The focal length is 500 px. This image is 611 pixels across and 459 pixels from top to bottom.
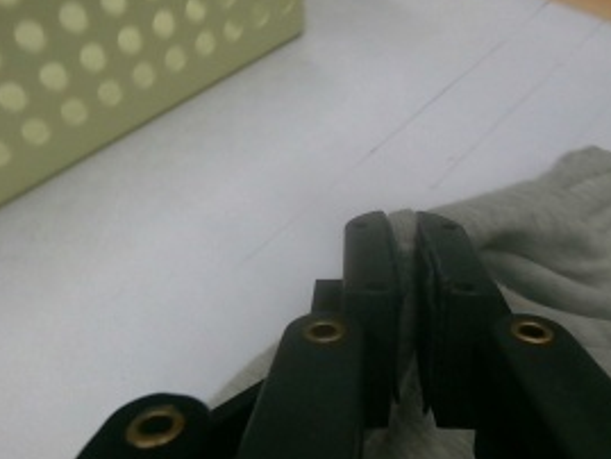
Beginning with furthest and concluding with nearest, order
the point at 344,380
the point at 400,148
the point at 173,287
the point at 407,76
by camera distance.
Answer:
the point at 407,76 > the point at 400,148 > the point at 173,287 > the point at 344,380

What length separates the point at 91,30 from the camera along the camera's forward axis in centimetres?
18.0

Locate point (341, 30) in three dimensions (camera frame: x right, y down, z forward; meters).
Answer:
(0.019, -0.101, 0.251)

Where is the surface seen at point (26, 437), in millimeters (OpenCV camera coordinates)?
(-76, 58, 144)

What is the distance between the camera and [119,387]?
14.9 centimetres

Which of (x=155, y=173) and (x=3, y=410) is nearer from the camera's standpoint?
(x=3, y=410)

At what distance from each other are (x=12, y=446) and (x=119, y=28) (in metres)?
0.139

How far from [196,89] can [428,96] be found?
0.103 m

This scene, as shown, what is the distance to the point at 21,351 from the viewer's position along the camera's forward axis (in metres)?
0.160

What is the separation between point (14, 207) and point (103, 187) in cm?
3.2

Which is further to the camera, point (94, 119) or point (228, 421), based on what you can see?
point (94, 119)

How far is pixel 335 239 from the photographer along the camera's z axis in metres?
0.174

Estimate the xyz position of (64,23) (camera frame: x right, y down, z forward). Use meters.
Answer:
(-0.078, -0.068, 0.173)

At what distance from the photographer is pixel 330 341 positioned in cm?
7.0

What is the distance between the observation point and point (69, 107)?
0.629ft

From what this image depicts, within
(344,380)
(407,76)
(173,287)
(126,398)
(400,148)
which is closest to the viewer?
(344,380)

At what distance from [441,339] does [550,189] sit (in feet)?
0.376

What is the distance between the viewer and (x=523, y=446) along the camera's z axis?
0.190 ft

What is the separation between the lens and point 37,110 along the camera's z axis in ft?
0.605

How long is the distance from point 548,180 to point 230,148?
12.4 centimetres

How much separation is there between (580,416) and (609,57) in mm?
231

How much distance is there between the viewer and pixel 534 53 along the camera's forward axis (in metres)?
0.229

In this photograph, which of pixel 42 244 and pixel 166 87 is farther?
pixel 166 87
